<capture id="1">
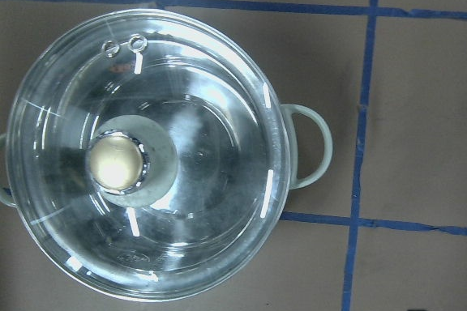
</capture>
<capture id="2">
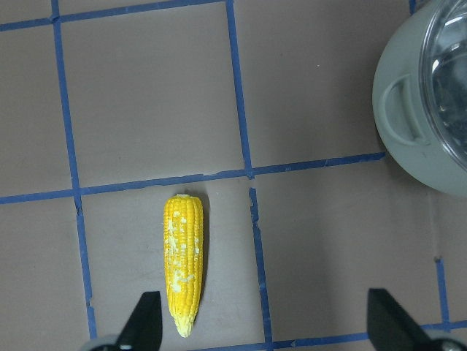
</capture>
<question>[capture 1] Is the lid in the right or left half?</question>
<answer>Left</answer>
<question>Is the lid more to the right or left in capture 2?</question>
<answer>Right</answer>
